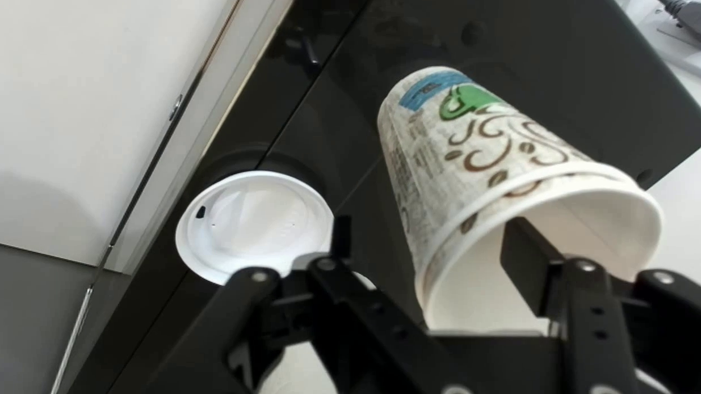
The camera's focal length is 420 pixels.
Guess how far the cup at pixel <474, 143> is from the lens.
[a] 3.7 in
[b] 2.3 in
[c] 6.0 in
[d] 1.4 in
c
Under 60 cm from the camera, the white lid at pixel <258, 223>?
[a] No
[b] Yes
b
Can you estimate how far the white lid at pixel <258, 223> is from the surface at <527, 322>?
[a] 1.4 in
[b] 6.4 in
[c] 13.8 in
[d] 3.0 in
b
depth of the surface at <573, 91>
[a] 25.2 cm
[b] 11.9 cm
a
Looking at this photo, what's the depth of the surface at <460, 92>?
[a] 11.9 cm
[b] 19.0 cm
b
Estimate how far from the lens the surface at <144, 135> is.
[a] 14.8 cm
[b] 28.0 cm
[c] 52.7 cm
c
